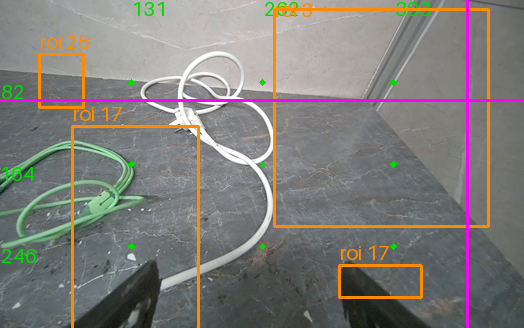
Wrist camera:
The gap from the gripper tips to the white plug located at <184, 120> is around 0.23 m.
